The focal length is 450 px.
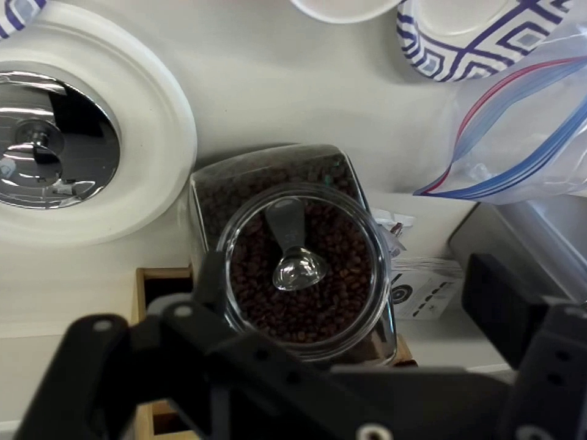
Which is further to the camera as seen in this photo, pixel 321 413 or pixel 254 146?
pixel 254 146

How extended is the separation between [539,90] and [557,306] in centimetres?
31.9

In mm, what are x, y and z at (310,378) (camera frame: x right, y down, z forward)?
(3, 30, 85)

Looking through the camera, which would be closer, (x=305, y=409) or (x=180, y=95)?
(x=305, y=409)

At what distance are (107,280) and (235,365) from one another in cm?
45.4

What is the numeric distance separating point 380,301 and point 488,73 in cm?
22.2

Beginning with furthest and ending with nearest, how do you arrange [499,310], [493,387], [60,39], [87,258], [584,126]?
[87,258], [584,126], [60,39], [499,310], [493,387]

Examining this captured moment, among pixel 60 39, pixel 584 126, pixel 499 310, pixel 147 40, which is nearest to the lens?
pixel 499 310

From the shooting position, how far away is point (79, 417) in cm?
7.7

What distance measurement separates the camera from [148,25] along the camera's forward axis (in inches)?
12.57

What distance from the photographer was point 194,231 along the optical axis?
35.9 cm

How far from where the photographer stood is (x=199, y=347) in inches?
3.83

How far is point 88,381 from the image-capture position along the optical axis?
0.282 ft

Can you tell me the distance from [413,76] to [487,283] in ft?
1.014

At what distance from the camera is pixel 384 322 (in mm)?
352

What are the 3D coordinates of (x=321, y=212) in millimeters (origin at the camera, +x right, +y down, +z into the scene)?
(20, -6, 332)

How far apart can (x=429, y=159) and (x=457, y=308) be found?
0.363 m

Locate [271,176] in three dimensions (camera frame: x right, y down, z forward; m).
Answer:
(-0.018, -0.034, 0.352)

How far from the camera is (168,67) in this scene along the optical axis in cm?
34.4

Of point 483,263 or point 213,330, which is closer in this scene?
point 213,330

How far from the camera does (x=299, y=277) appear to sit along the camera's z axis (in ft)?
1.069

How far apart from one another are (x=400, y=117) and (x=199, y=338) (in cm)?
38.7

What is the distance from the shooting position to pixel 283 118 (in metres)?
0.408
